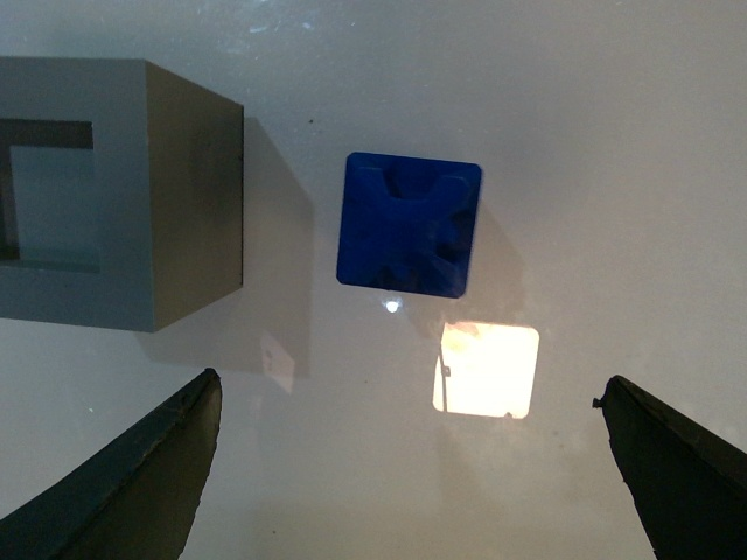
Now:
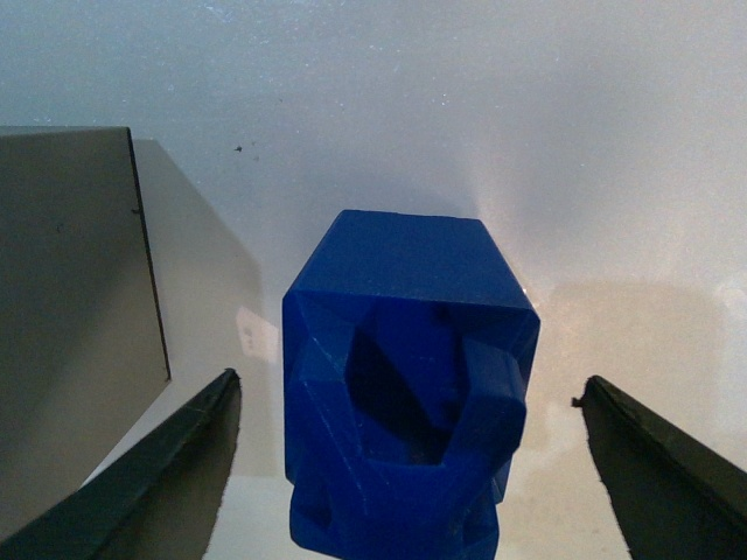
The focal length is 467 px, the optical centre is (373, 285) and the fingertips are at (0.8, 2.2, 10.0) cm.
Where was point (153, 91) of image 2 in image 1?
[260, 86]
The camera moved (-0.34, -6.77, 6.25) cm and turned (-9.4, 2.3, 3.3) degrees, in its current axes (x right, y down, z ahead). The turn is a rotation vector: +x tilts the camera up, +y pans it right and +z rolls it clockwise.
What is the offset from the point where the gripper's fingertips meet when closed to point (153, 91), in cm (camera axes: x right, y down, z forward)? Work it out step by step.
Match in image 1: (260, 86)
Lens distortion: small
Corrected for the turn = (260, 86) rotated by (9.4, -2.3, -3.3) degrees = (214, -7)
Parallax in y = -7 - 91 = -98 px
Pixels from centre = -7 - 285 = -292 px
Depth = (focal length * move down - pixels from centre * move ahead) / parallax = (467 * (-6.77) - (-292) * 6.25) / (-98) = (-3161.59 - (-1825)) / (-98) = -1336.59 / (-98) = 13.6 cm
Right of the camera = (x - centre x) * depth / focal length = (153 - 373) * 13.6 / 467 = -6.4 cm
Down from the camera = (y - centre y) * depth / focal length = (91 - 285) * 13.6 / 467 = -5.6 cm
Offset = (right, down, depth) - fingertips = (-6.4, -5.6, 13.6) - (0.8, 2.2, 10.0) = (-7.2, -7.8, 3.6) cm
Is that point where the fingertips would close? no
